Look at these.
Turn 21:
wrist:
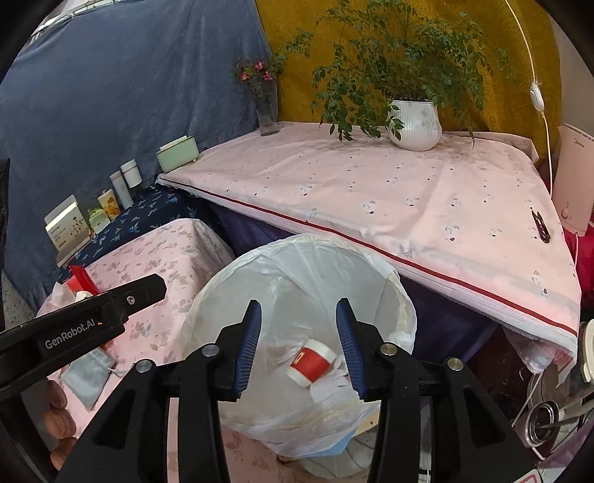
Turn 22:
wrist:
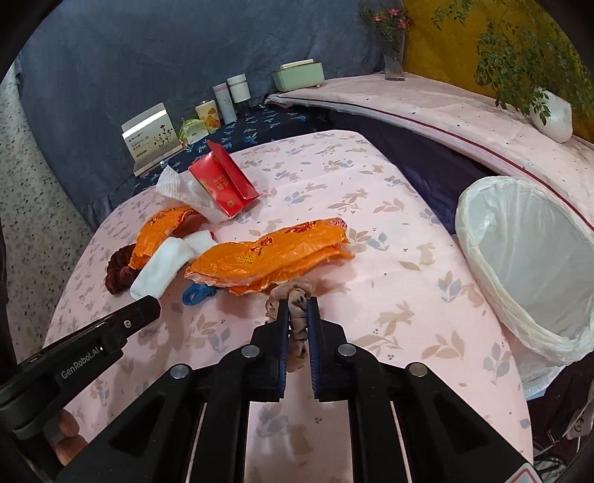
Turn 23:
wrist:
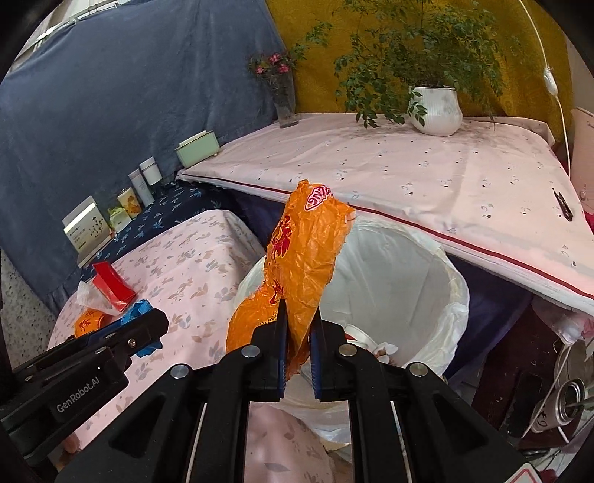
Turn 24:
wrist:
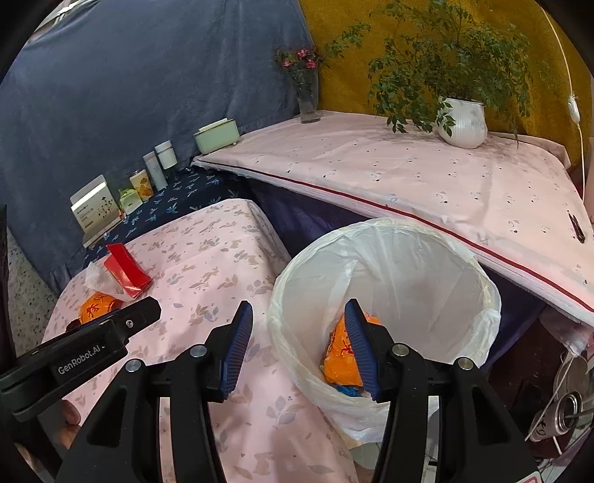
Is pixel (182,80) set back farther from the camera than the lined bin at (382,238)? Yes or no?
yes
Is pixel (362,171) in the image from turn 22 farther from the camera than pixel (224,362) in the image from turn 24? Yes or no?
yes
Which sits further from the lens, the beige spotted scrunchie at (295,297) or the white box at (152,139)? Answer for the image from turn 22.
the white box
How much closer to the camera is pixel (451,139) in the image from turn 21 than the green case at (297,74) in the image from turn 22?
14.0 cm
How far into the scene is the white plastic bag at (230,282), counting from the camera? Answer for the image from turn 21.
30.7 cm
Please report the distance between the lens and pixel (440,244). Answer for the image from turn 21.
23.2 cm
